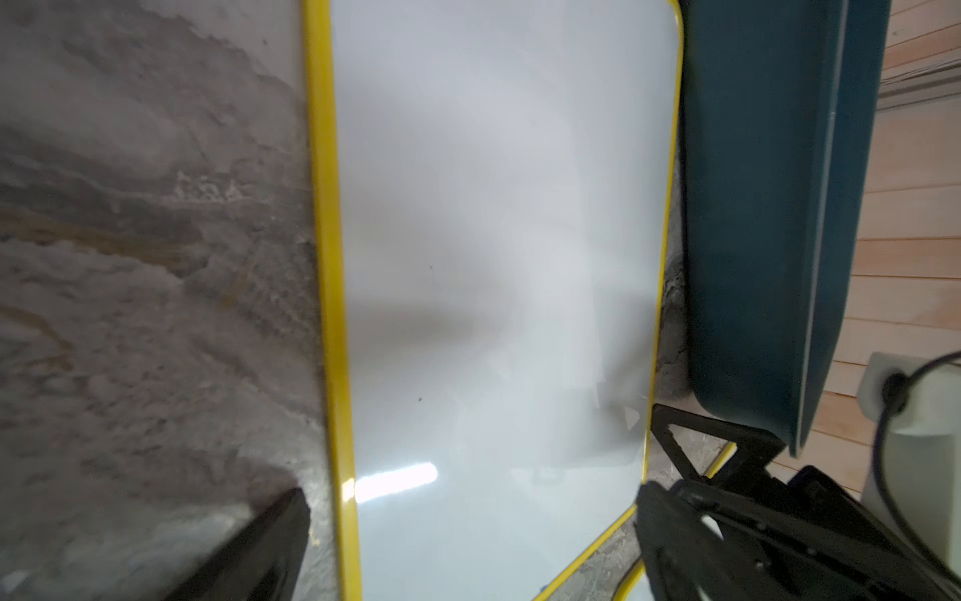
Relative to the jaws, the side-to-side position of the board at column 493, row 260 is 0.3 inches right.
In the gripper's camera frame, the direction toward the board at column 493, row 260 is up.
